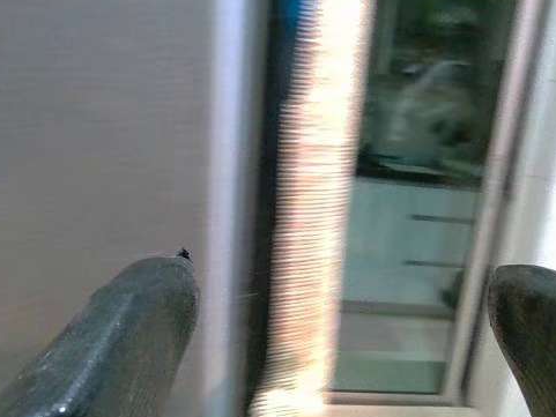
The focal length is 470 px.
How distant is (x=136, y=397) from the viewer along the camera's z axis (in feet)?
0.22

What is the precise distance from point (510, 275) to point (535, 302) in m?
0.01

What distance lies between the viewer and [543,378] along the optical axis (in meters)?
0.07

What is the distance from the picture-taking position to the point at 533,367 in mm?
76

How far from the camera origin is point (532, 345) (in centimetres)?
7.6

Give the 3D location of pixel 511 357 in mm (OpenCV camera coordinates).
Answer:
(43, 28, 84)

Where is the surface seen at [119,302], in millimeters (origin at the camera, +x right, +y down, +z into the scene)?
(-24, 14, 72)

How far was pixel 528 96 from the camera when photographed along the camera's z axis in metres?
1.12

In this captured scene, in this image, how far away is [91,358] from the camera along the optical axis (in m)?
0.06

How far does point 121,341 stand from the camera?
6.6 cm

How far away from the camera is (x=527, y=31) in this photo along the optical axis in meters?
1.10

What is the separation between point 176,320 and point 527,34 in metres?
1.27

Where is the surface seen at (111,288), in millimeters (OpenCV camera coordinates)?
(-27, 13, 77)

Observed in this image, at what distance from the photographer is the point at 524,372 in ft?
0.26
